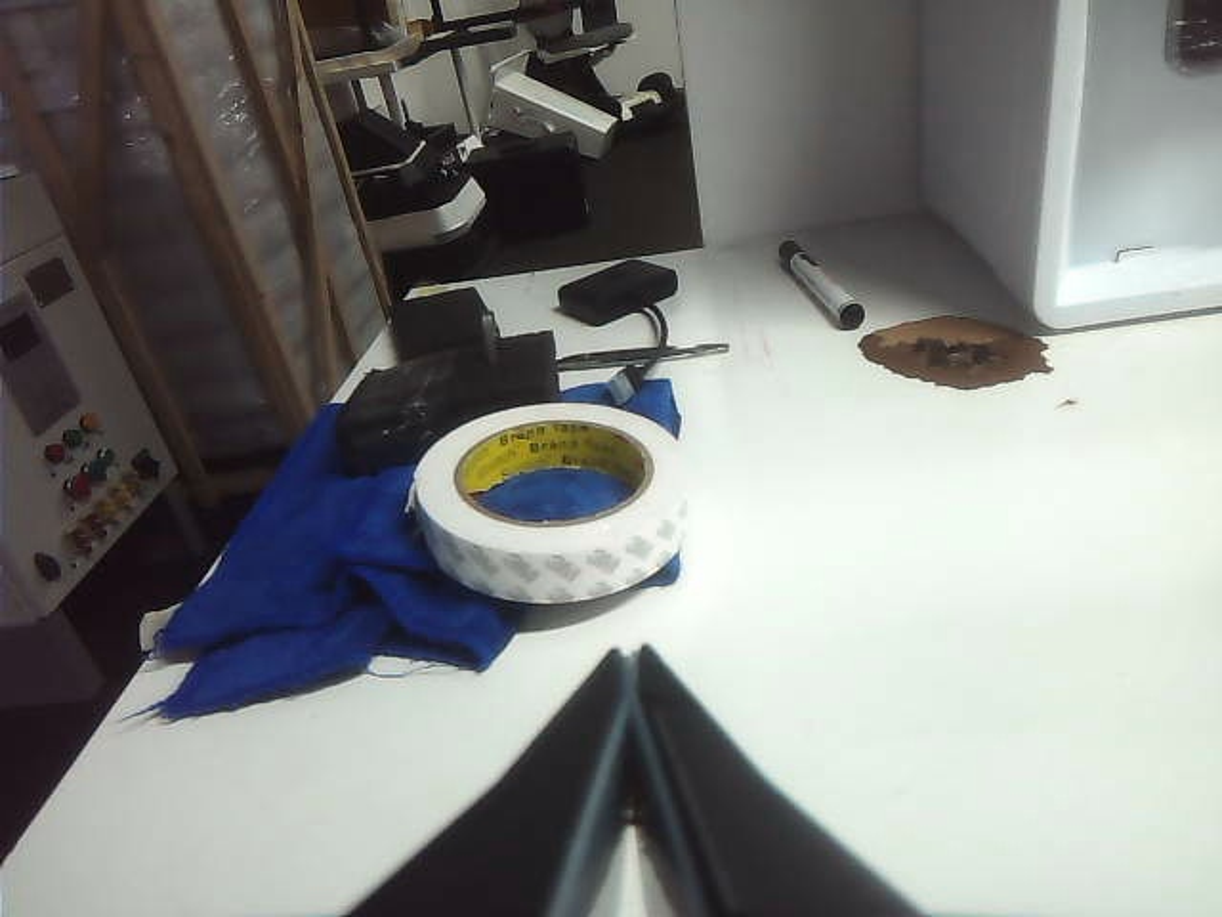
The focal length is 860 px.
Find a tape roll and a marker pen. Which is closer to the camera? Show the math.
Tape roll: at (596, 554), depth ≈ 31.2 cm
Marker pen: at (829, 295), depth ≈ 54.0 cm
Comparison: 31.2 < 54.0
Closer to the camera: tape roll
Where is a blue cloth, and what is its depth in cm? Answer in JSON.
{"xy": [329, 583], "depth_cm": 34.5}
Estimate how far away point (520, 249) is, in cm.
293.4
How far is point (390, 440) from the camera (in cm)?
40.0
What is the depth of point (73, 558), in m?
1.49
